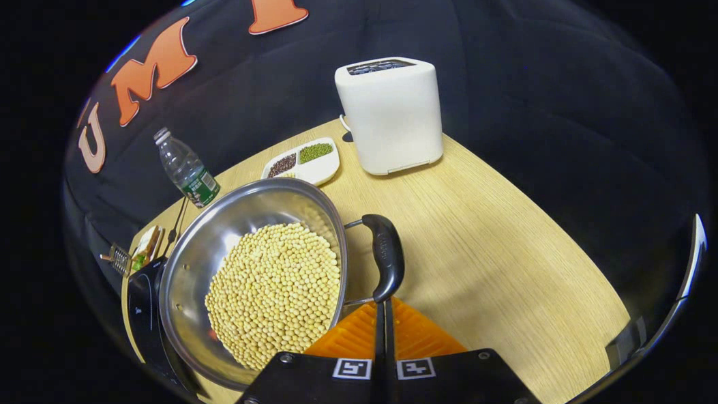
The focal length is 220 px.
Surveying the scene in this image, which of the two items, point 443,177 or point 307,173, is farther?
point 307,173

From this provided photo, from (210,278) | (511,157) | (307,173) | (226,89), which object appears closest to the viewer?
(210,278)

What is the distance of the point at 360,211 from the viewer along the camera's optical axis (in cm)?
25.4

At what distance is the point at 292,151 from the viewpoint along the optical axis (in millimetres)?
399

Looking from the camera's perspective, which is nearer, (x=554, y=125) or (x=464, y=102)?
(x=554, y=125)

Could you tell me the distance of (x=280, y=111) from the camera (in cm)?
48.2

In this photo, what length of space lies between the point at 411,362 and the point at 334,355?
0.115 ft

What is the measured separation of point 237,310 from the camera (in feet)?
0.609

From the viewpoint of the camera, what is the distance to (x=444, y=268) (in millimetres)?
174

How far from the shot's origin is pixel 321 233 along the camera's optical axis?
235 mm

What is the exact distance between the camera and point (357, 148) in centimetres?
26.0

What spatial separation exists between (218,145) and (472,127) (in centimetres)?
75.2

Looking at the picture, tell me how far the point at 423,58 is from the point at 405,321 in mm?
645

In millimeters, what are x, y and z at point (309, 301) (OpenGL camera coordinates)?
(-49, -106, -182)

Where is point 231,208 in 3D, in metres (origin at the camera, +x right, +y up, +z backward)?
(-0.171, -0.009, -0.254)

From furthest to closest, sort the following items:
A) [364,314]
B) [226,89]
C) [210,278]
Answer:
[226,89], [210,278], [364,314]

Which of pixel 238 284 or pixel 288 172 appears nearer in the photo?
pixel 238 284

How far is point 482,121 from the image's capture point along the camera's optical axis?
1.757ft

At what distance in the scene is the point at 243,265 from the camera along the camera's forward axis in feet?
0.757

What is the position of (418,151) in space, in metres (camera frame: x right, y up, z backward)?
(0.070, 0.070, -0.248)

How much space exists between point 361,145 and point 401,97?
0.080 m

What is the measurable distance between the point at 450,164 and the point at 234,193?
28.9 centimetres
